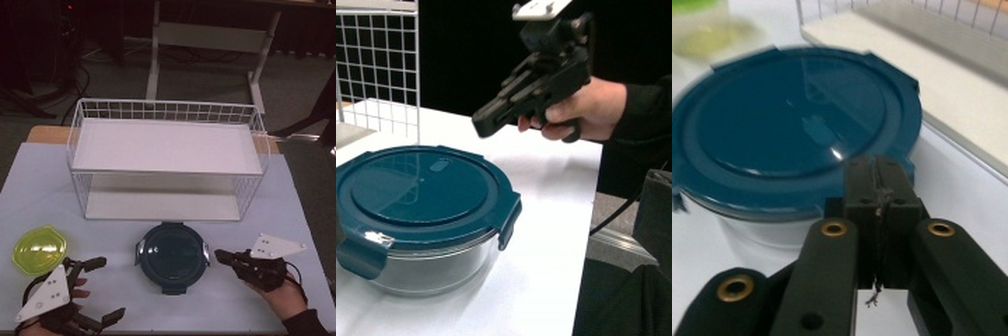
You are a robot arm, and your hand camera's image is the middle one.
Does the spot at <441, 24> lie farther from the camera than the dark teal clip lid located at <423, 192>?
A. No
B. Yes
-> B
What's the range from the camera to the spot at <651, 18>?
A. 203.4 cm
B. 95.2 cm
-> B
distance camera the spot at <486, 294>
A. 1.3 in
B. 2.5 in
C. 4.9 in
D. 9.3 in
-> D
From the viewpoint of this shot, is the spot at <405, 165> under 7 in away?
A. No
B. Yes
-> A
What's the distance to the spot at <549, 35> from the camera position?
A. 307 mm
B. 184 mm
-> A
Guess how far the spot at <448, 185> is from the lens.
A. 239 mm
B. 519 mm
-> A
